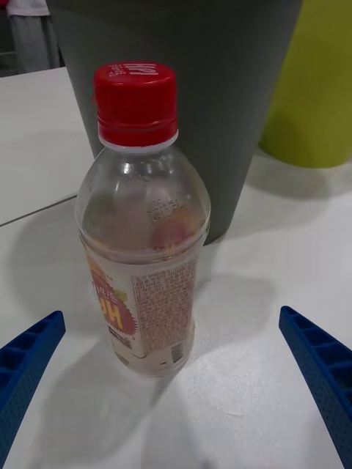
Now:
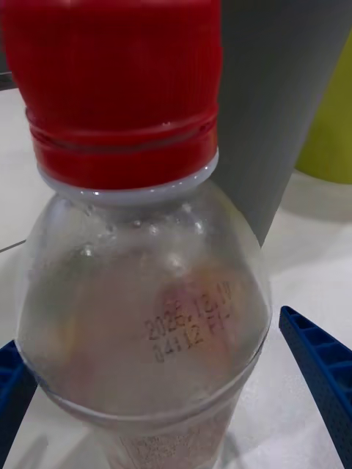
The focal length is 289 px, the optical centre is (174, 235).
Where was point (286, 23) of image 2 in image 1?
[234, 53]
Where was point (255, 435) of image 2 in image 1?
[219, 341]
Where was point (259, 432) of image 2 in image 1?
[222, 339]
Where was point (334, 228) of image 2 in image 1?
[295, 202]
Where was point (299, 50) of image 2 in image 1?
[245, 69]
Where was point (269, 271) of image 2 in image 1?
[239, 234]
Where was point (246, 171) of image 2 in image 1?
[214, 151]
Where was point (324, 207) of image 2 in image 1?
[289, 186]
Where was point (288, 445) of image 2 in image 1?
[242, 346]
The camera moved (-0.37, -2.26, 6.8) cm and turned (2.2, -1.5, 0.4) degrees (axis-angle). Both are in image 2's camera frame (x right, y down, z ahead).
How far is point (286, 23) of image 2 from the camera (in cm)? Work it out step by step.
Match in image 1: (234, 53)
Lens distortion: small
Without the rotation = (234, 53) rotated by (-2.2, 1.5, -0.4) degrees = (239, 67)
Parallax in x = 239 - 286 = -47 px
Pixels from centre = 239 - 174 = 65 px
Depth = (focal length * move right - pixels from centre * move ahead) / parallax = (289 * (-0.37) - 65 * 6.8) / (-47) = (-106.93 - 442) / (-47) = -548.93 / (-47) = 11.7 cm
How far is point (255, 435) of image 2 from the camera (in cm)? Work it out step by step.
Match in image 1: (219, 341)
Lens distortion: small
Without the rotation = (219, 341) rotated by (-2.2, 1.5, -0.4) degrees = (228, 354)
Parallax in y = 354 - 435 = -81 px
Pixels from centre = 354 - 235 = 119 px
Depth = (focal length * move down - pixels from centre * move ahead) / parallax = (289 * (-2.26) - 119 * 6.8) / (-81) = (-653.14 - 809.2) / (-81) = -1462.34 / (-81) = 18.1 cm
